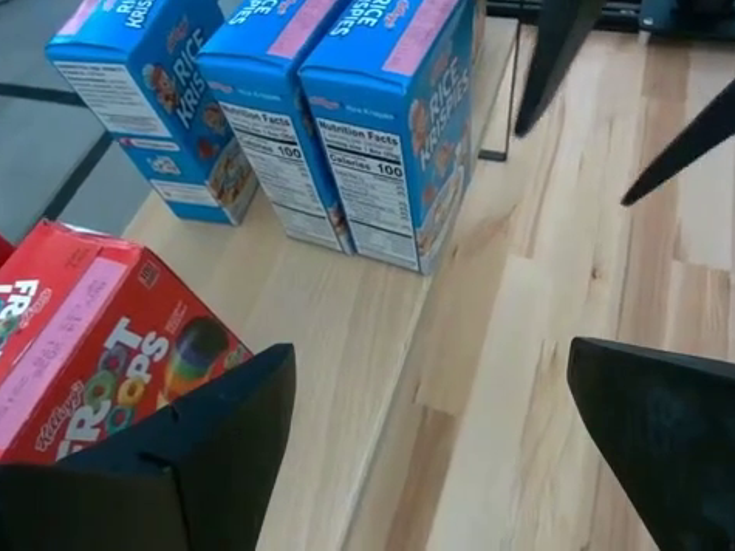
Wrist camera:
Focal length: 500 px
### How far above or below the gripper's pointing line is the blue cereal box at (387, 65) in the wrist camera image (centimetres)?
Up by 6.5 centimeters

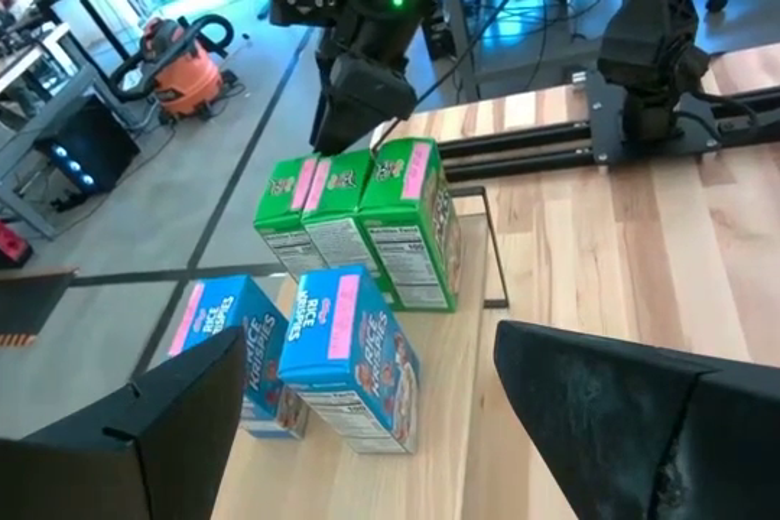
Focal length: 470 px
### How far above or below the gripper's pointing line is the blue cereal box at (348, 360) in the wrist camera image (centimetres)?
Down by 7.5 centimeters

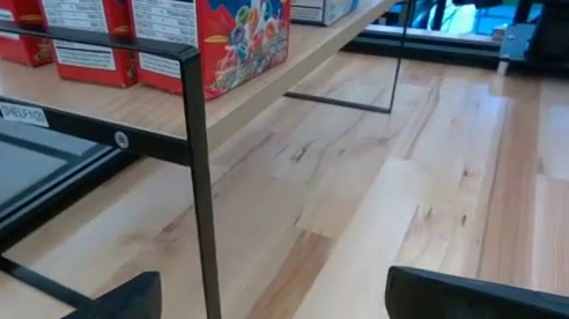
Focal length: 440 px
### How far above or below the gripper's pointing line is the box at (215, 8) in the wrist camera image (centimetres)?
Up by 7.3 centimeters

